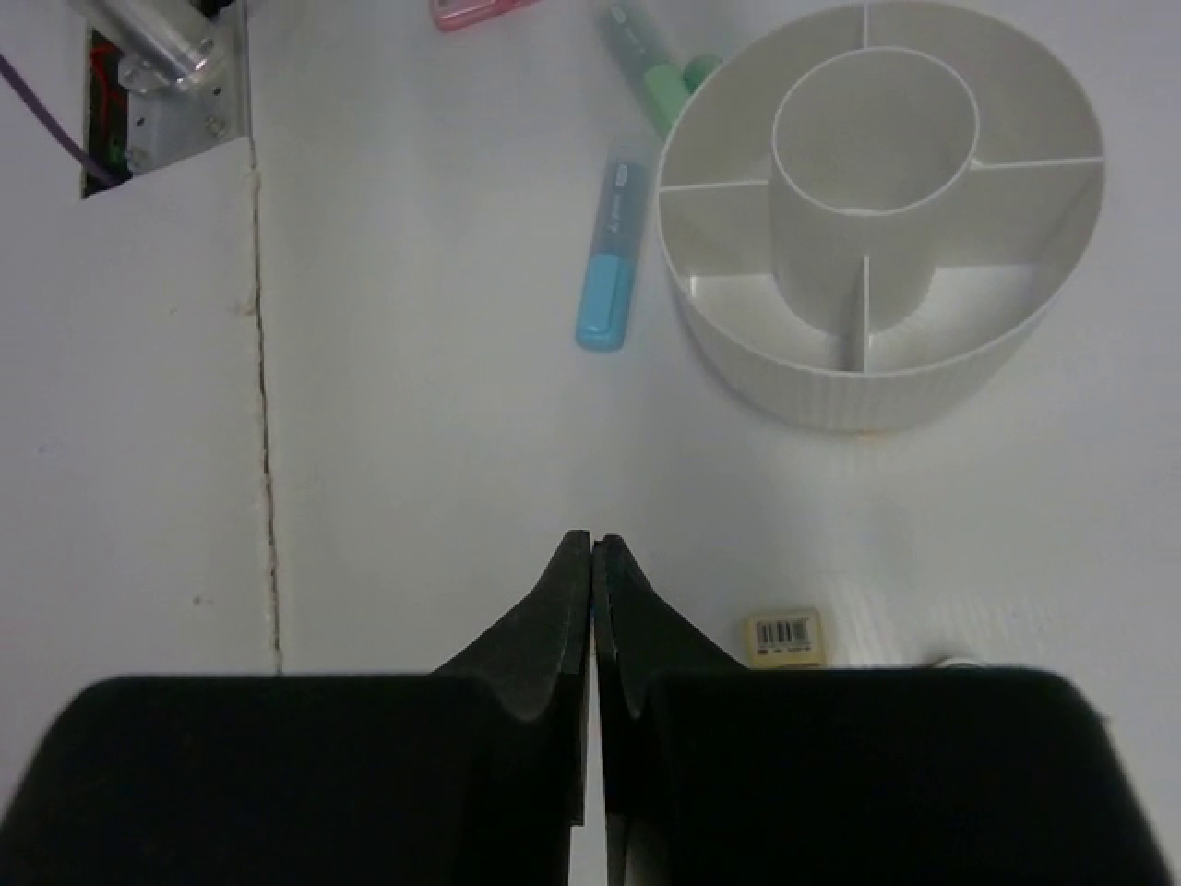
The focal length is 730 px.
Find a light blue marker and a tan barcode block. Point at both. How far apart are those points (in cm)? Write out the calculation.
Light blue marker: at (604, 312), depth ≈ 35.0 cm
Tan barcode block: at (781, 637), depth ≈ 29.4 cm
Difference in the image plane ≈ 15.9 cm
Depth difference = 35.0 - 29.4 = 5.6 cm
Distance = sqrt(difference in the image plane^2 + depth difference^2) = sqrt(15.9^2 + 5.6^2) = 16.9 cm
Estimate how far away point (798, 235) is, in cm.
25.1
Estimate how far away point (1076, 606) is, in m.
0.281
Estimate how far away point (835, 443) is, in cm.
32.0
